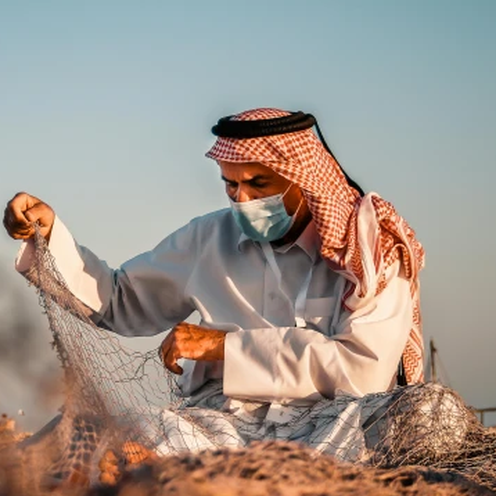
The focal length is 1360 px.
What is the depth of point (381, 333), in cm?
353.0
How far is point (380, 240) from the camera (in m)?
3.59
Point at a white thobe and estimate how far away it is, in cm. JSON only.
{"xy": [247, 309], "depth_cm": 379.1}
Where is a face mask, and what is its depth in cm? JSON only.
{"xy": [263, 216], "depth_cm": 372.4}
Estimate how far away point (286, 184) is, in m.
3.72
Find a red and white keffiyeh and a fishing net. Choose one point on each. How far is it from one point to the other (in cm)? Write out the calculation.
Red and white keffiyeh: pixel (340, 219), depth ≈ 364.0 cm
Fishing net: pixel (338, 427), depth ≈ 333.6 cm
Difference across the image ≈ 52.7 cm
Depth difference = 364.0 - 333.6 = 30.4 cm
Straight-line distance = √(difference across the image² + depth difference²) = √(52.7² + 30.4²) = 60.8 cm
